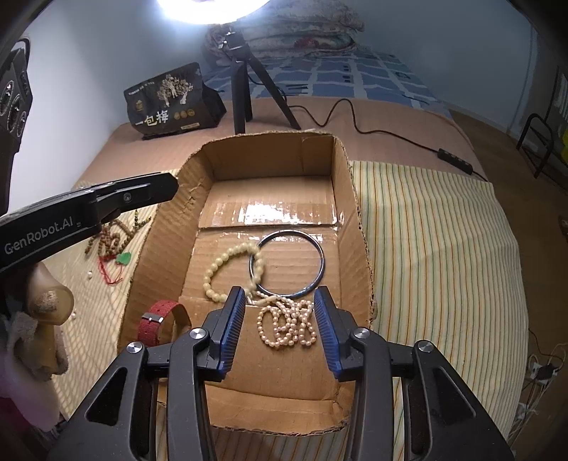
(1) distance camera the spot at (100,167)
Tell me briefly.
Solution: 0.416 metres or so.
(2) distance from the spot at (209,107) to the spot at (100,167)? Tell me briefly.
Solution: ~0.352 metres
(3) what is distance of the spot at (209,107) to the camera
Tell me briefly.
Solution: 0.360 metres, roughly.
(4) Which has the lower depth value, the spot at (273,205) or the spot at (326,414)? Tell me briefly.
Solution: It looks like the spot at (326,414) is nearer.
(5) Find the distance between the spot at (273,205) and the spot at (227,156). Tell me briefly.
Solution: About 0.085 metres apart.
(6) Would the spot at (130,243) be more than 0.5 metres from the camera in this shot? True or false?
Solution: false
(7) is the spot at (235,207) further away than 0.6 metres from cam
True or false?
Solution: false
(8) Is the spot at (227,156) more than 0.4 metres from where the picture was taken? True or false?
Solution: false
